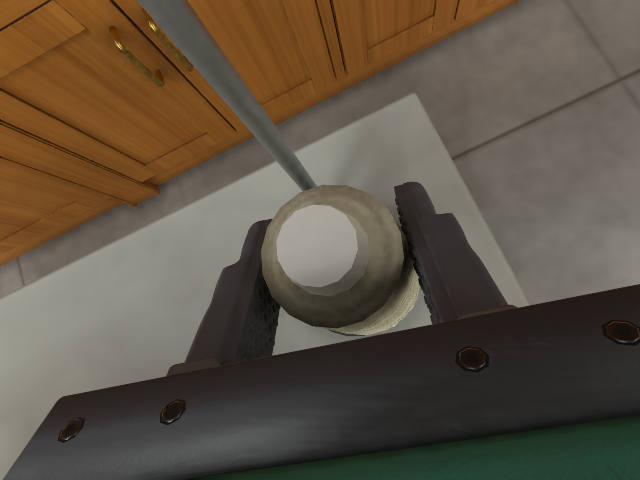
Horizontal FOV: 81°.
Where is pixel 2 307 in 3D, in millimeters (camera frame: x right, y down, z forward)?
(-251, 53, 296)

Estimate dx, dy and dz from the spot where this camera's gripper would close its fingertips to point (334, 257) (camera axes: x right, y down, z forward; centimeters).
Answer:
(-0.4, 1.1, -6.1)

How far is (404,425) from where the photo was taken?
51 mm

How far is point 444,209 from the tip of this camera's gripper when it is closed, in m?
0.117

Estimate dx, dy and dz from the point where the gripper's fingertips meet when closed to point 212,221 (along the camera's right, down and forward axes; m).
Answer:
(-0.086, -0.007, 0.120)

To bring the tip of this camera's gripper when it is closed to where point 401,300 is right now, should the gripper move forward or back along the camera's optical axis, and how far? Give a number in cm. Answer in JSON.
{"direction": "back", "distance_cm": 1.9}

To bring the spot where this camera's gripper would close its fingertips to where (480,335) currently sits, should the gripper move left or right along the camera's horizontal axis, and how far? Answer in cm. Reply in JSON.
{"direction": "right", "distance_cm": 1.8}

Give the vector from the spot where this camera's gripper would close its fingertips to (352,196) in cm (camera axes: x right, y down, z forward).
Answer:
(0.2, -0.6, -4.3)

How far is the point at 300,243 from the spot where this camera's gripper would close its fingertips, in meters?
0.060

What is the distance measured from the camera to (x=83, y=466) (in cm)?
6.1

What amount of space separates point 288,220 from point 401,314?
0.086m

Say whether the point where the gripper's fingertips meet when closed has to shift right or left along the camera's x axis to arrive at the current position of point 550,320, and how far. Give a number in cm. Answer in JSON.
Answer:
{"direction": "right", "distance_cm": 2.8}

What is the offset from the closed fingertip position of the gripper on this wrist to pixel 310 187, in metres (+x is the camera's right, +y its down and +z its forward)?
(-0.012, -0.020, 0.039)

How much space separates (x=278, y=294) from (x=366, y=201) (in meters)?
0.038

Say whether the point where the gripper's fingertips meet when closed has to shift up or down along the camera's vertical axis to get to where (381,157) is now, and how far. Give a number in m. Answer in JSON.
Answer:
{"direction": "up", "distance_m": 0.049}

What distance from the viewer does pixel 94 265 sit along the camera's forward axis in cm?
28.6

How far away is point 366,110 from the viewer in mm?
1065

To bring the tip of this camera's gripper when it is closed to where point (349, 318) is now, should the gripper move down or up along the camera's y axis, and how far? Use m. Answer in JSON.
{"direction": "down", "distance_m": 0.029}

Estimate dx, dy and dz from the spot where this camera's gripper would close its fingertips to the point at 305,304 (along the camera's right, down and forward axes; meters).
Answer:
(-0.011, 0.025, -0.047)

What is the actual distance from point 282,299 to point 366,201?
0.038 meters
